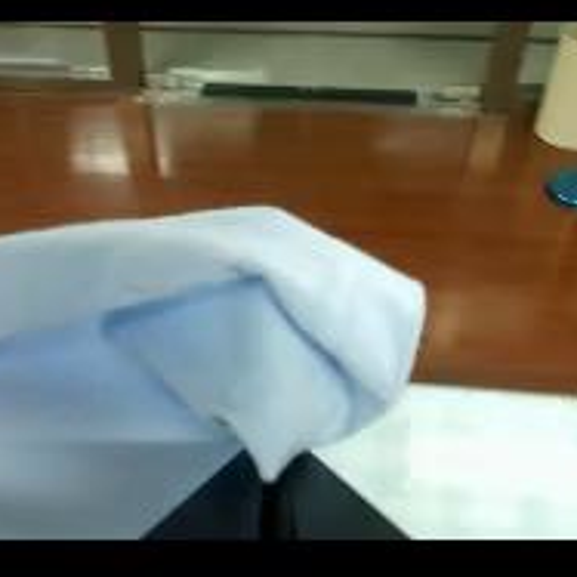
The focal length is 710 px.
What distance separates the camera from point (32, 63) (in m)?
1.077

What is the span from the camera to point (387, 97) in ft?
3.453

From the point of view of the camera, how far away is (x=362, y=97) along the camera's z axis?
3.449 feet

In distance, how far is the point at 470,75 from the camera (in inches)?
40.69

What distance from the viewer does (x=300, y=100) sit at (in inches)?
41.53

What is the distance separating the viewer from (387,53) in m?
1.024

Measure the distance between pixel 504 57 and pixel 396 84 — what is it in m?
0.151

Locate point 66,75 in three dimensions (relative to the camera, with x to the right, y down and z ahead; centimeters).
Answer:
(-33.9, -32.5, 108.7)

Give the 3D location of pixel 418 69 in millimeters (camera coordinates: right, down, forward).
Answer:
(185, -313, 1034)

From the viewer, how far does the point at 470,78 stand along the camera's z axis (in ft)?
3.403

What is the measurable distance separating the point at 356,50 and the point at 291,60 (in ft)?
0.306

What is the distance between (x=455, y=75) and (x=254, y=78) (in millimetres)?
290

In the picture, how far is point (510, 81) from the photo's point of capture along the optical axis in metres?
1.013

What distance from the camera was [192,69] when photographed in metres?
1.056

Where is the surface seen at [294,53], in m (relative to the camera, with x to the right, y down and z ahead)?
(0.008, -0.337, 1.035)
